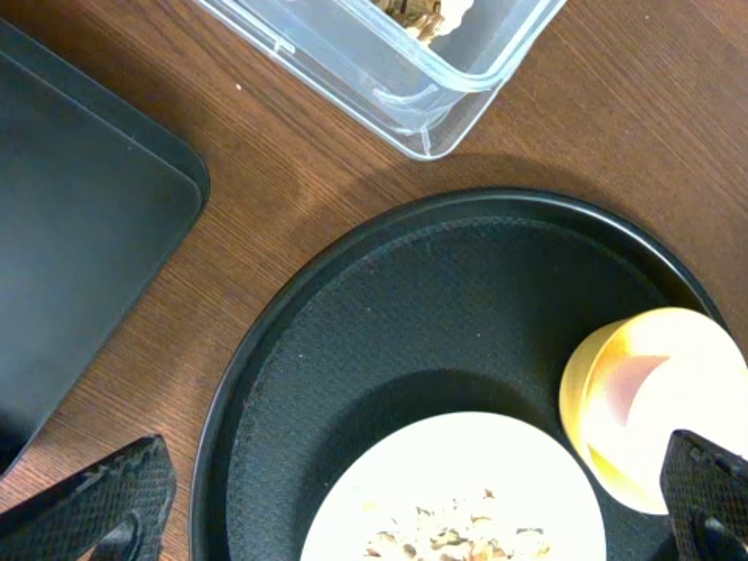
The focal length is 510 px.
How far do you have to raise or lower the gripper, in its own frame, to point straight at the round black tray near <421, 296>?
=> 7.1 centimetres down.
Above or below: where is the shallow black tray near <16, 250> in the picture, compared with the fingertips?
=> Above.
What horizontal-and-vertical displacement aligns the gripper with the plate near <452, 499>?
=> 1.9 centimetres right, 17.7 centimetres down.
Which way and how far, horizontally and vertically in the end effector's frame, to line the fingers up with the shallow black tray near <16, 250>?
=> 20.5 centimetres left, 2.5 centimetres down.
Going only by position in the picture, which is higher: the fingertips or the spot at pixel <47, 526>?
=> The fingertips.
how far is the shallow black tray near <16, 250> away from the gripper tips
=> 26.3 centimetres.
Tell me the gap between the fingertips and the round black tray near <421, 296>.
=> 21.4 centimetres.
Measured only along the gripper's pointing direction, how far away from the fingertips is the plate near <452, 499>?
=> 14.3 centimetres.
